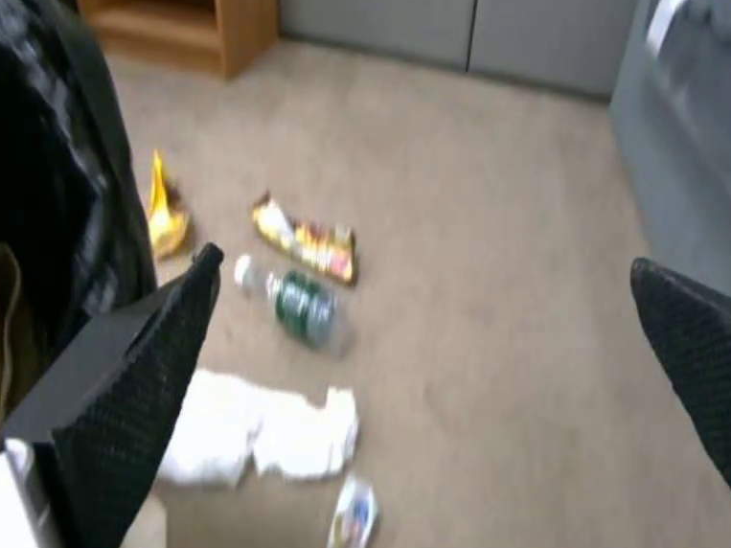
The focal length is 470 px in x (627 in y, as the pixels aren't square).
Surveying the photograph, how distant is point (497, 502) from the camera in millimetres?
482

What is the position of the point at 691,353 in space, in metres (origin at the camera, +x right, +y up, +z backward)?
(0.069, -0.013, -0.095)

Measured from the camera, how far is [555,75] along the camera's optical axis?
4.075 ft

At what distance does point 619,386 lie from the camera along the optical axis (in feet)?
1.931

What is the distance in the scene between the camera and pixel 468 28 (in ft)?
4.092

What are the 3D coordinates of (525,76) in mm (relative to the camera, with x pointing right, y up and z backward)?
(439, 406, -1264)

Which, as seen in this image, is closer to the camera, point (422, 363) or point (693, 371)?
point (693, 371)

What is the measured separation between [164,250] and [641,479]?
674 mm

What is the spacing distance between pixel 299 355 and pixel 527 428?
290mm

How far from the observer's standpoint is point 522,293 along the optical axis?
0.704m

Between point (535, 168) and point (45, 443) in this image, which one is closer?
point (45, 443)

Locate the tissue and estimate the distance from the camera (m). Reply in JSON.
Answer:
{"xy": [259, 433], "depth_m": 0.524}

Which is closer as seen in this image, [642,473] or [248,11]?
[642,473]

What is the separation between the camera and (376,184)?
892 mm

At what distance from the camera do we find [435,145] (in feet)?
3.285

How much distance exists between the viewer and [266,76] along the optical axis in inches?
46.84

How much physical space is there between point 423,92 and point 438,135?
18.6 cm

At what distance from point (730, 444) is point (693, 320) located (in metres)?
0.019
